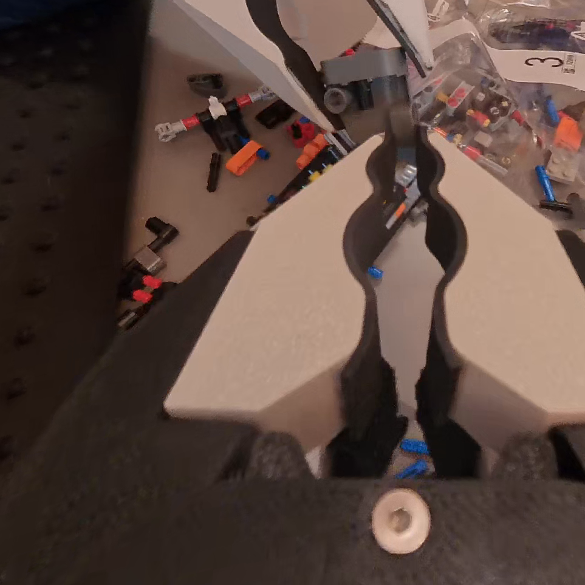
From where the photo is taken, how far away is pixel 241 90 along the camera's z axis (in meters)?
0.312

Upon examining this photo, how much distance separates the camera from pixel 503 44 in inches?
10.13

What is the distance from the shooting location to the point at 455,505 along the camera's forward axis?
0.054 metres

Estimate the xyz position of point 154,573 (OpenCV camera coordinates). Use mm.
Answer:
(-11, 25, 57)

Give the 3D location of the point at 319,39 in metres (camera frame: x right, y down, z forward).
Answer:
(0.018, -0.178, 0.318)

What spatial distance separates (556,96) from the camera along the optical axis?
0.242 meters

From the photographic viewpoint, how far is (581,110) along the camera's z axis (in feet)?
0.786

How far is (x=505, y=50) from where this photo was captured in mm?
238

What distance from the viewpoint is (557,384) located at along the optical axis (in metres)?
0.065

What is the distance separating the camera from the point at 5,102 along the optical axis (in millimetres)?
303

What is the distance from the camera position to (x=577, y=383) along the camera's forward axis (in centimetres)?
6.4

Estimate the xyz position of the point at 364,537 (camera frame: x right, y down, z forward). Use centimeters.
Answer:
(0.8, 2.3, 5.4)
